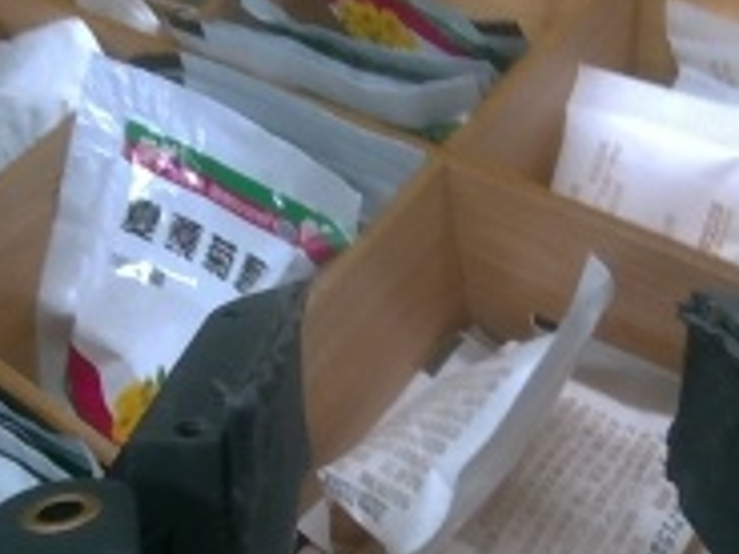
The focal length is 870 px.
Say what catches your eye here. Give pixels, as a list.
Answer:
- upright white sachet [475, 415]

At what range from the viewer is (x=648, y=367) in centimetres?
14.5

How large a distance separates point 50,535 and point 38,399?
0.237ft

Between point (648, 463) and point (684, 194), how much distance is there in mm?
53

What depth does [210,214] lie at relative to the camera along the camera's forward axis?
6.32 inches

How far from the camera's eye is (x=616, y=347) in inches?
5.83

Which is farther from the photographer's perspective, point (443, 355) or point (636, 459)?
point (443, 355)

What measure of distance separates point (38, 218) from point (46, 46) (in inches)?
1.77

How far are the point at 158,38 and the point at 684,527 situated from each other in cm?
13.6

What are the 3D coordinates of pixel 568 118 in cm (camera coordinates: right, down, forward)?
(4.0, -3.1, 17.2)

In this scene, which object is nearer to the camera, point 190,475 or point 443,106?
point 190,475

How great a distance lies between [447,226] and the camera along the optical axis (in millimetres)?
155

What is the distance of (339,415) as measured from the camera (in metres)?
0.15

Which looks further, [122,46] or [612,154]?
[122,46]

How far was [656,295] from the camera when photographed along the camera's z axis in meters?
0.13

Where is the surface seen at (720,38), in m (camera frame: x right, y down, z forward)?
(0.070, -0.048, 0.171)

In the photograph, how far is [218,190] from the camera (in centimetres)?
16.0

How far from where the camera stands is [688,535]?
0.417ft
